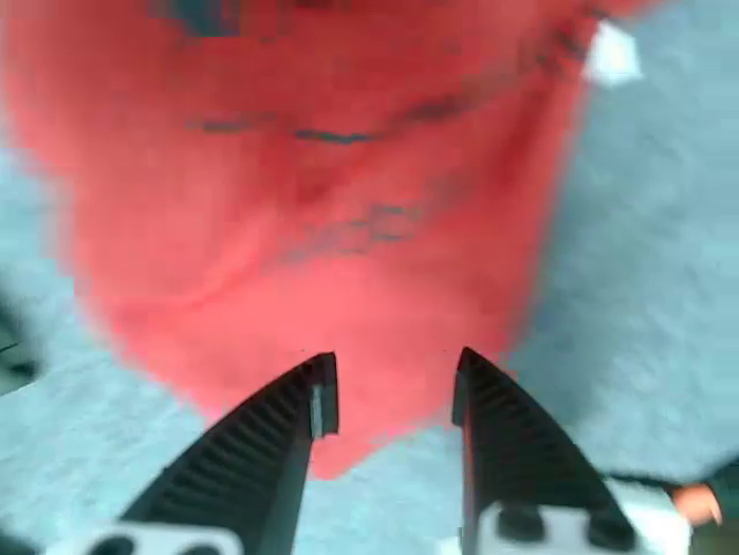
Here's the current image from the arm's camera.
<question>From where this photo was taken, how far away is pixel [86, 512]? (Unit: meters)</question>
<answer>Pixel [86, 512] sits about 0.239 m away.</answer>
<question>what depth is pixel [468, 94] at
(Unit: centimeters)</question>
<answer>Close to 17.1 cm.</answer>
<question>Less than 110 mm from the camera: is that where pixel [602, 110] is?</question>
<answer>no</answer>
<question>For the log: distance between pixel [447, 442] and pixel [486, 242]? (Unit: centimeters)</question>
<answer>It's about 9.4 cm.</answer>
